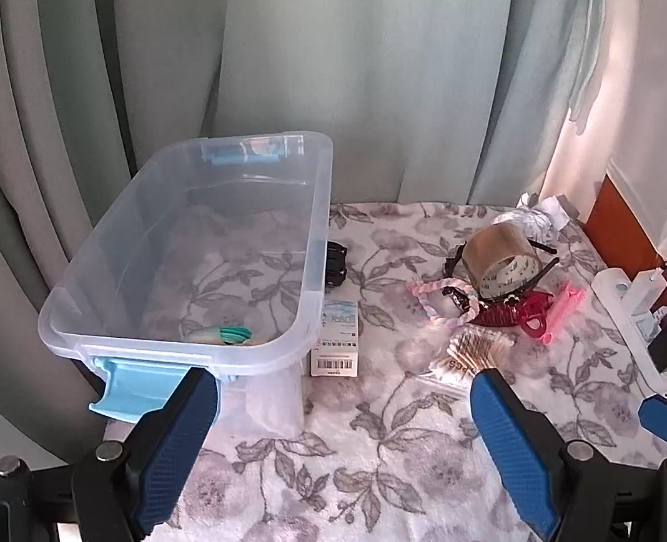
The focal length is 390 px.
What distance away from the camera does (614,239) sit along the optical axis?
1.507ft

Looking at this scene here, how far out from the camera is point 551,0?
0.308m

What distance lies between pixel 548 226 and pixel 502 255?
0.406 ft

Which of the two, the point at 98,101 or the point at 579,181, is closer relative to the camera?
the point at 98,101

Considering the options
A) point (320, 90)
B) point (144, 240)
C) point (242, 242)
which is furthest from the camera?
point (242, 242)

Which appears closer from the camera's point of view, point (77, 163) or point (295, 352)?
point (295, 352)

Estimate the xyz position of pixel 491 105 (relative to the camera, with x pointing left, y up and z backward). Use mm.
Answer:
(-199, 211, -426)

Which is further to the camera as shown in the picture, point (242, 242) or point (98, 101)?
point (242, 242)

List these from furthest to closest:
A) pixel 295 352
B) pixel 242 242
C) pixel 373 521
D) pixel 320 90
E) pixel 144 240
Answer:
pixel 242 242
pixel 320 90
pixel 144 240
pixel 373 521
pixel 295 352

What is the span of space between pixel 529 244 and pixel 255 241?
14.19 inches

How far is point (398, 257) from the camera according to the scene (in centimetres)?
49.8

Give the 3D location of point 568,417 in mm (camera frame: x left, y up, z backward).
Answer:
(-235, -147, -313)

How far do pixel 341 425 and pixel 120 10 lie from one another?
531mm

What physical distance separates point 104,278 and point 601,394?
1.663ft

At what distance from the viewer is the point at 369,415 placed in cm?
33.7

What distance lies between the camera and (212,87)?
0.461 meters

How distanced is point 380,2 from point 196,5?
0.222m

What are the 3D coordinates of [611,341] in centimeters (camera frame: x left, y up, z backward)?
(-33.9, -8.7, -37.4)

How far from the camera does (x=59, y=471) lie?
0.208ft

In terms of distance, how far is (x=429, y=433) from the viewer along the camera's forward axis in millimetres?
320

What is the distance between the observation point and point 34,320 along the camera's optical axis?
0.870 ft

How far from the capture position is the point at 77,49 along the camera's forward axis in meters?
0.311

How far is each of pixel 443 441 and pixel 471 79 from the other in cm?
40.1
